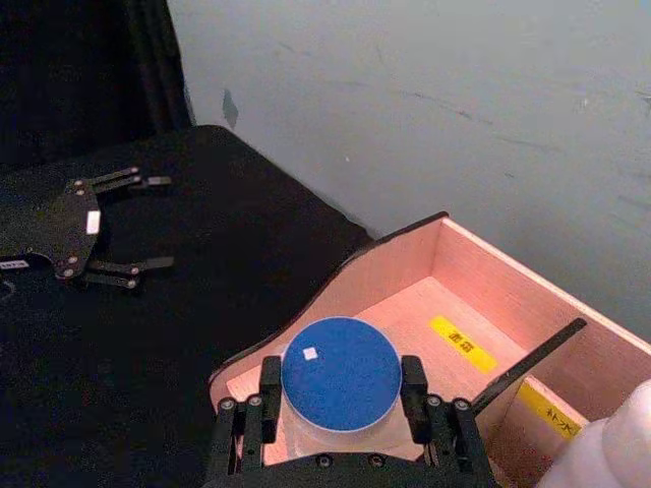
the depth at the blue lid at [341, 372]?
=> I'd say 15.2 centimetres.
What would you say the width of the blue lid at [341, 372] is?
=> It's about 4.5 centimetres across.
